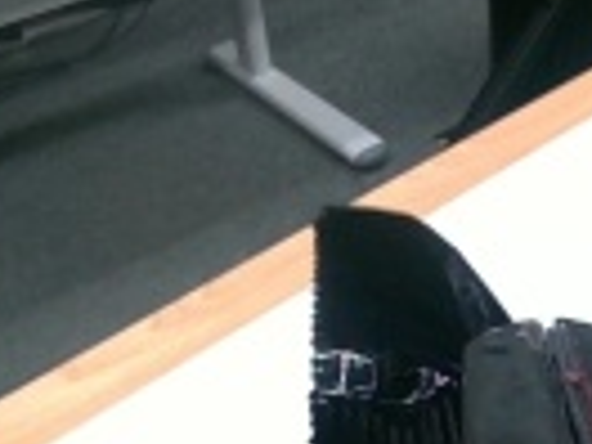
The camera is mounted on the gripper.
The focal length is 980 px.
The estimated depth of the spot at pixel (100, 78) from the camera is 201.3 centimetres.
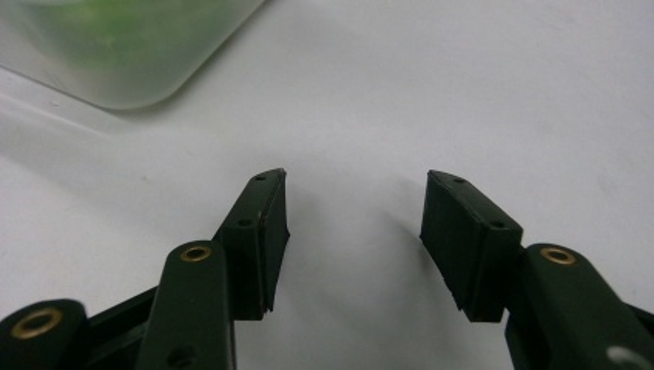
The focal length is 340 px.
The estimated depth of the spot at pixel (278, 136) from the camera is 12.9 centimetres.
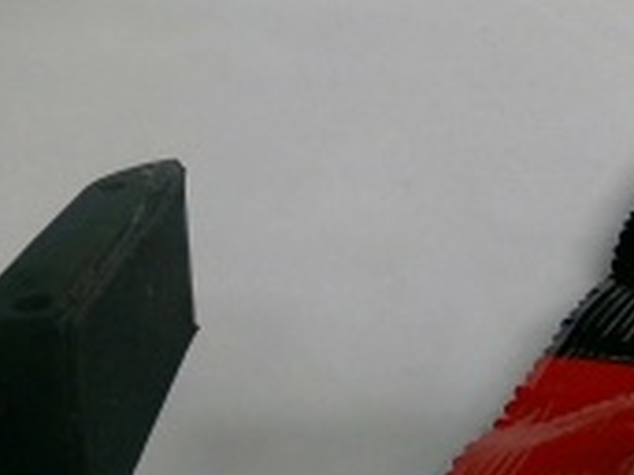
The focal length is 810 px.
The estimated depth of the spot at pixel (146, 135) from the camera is 17.8 centimetres.
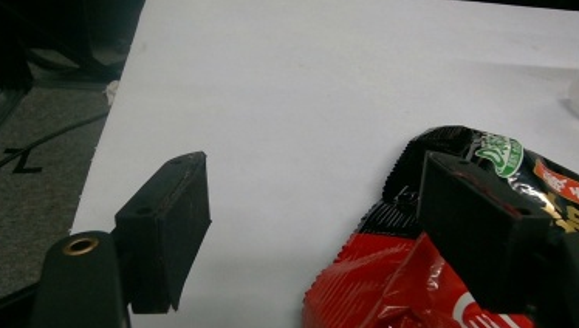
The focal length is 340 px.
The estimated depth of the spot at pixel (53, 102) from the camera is 109.1 centimetres.
